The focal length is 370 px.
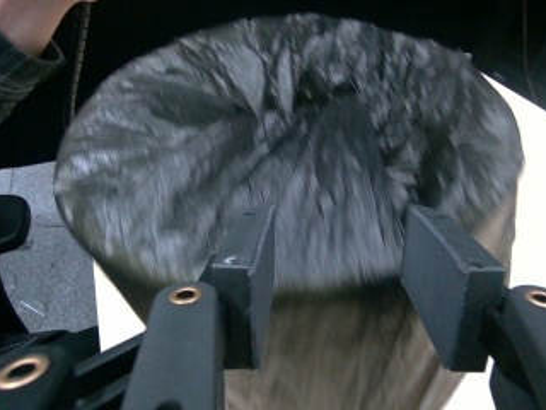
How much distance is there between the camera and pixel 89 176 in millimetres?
165

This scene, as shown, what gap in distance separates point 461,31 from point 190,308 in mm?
1810

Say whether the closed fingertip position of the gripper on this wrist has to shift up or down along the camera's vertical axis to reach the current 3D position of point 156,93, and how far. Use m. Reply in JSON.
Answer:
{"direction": "up", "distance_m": 0.067}

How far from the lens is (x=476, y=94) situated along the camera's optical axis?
180 mm

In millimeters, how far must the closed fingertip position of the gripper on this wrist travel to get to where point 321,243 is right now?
16

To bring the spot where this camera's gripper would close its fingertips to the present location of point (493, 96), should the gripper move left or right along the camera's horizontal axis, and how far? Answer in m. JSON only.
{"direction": "right", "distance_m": 0.093}

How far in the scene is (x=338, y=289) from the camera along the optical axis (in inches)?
4.96

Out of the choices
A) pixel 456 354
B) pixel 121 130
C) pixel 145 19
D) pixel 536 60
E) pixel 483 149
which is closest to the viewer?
pixel 456 354

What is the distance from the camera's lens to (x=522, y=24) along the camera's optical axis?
140.7cm

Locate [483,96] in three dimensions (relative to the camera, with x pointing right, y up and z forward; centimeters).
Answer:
(10.6, 5.5, 17.8)

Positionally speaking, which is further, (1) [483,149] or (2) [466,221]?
(1) [483,149]

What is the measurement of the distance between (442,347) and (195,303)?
5.1 centimetres

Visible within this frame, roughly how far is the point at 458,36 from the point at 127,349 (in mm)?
1820

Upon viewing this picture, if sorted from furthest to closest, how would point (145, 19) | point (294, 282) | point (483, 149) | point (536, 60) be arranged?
point (536, 60) > point (145, 19) > point (483, 149) > point (294, 282)

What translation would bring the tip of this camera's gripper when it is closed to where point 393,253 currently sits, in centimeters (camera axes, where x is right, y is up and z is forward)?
(2.0, -0.9, 0.4)

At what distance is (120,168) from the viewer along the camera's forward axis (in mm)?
167

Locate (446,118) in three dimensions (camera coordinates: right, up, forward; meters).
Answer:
(0.083, 0.041, 0.171)

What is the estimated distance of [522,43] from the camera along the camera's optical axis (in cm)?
144.1

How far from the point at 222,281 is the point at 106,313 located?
316mm

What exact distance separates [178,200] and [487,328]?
0.393ft

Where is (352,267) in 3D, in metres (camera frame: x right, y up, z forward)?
(0.026, -0.020, 0.118)

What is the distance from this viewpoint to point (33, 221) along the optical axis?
1.379 meters

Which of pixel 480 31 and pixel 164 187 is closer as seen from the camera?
pixel 164 187

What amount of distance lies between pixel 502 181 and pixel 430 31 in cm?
158.0

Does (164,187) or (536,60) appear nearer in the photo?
(164,187)

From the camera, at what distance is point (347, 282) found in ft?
0.401

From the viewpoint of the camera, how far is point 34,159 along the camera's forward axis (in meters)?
1.289
